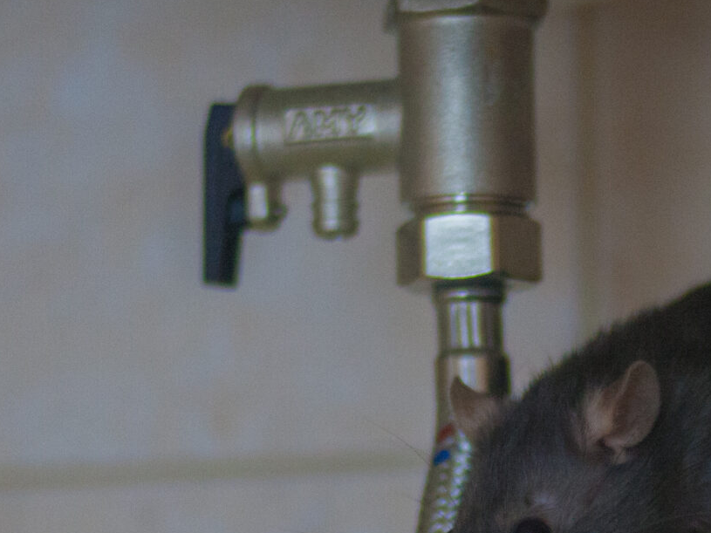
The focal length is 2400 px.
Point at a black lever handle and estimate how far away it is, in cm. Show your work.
Location: (221, 202)
Endpoints: (218, 105), (222, 284)
Apparent size = sqrt((222 - 218)**2 + (284 - 105)**2) = 179 px
Real size ~ 3.3 cm
Distance = focal length * real size / apparent size = 2400 * 3.3 / 179 = 44.2 cm
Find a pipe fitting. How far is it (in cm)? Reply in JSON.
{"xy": [467, 127], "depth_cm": 41.8}
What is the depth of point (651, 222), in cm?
51.8
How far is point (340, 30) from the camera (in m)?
0.533
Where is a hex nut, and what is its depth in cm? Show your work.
Location: (467, 0)
Endpoints: (388, 4), (547, 0)
Apparent size = sqrt((547 - 388)**2 + (4 - 0)**2) = 159 px
Real size ~ 2.8 cm
Distance = focal length * real size / apparent size = 2400 * 2.8 / 159 = 42.3 cm
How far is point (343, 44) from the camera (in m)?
0.533
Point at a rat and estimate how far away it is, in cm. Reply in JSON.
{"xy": [665, 470], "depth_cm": 43.3}
